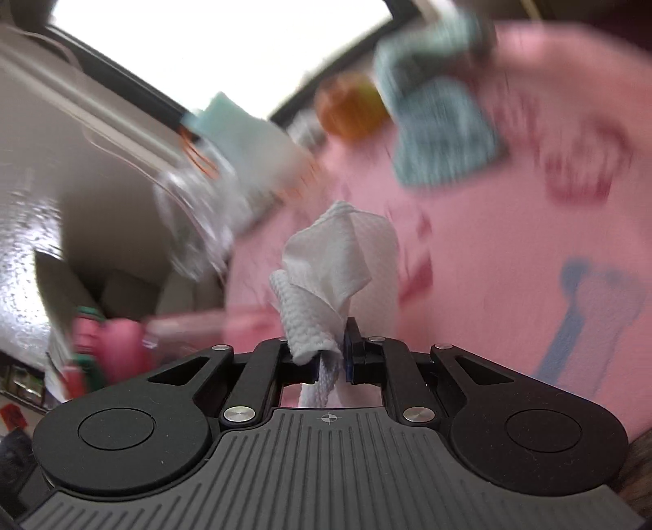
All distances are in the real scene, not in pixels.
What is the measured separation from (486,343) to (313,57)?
1.713 feet

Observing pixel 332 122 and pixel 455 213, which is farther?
pixel 332 122

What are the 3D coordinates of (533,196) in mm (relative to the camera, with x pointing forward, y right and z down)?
(157, 125, -41)

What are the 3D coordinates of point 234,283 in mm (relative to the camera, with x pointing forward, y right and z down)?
(398, -135, 29)

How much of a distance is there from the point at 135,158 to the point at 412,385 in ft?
1.760

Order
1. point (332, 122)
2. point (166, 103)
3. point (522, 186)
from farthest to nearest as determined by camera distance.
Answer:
point (166, 103) > point (332, 122) > point (522, 186)

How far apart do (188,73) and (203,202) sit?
1.055 ft

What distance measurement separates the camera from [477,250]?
172mm

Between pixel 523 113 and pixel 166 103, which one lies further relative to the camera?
pixel 166 103

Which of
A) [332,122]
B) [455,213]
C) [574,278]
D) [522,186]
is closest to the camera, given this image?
[574,278]

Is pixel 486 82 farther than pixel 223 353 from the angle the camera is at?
Yes

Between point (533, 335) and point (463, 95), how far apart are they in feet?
0.548

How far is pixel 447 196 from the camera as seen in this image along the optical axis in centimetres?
20.6

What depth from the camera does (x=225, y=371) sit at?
0.080m

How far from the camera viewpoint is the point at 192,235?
42.8 cm

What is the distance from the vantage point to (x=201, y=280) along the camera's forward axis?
428 mm

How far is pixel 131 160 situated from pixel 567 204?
56.4 centimetres

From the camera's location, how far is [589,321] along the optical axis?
0.105 metres

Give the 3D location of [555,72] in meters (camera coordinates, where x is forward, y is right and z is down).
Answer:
(0.169, 0.192, -0.164)

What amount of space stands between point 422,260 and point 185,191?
0.286m

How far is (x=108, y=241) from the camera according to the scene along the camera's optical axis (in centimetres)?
53.1

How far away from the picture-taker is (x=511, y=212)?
164 millimetres

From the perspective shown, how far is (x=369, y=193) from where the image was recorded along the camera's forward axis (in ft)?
0.881
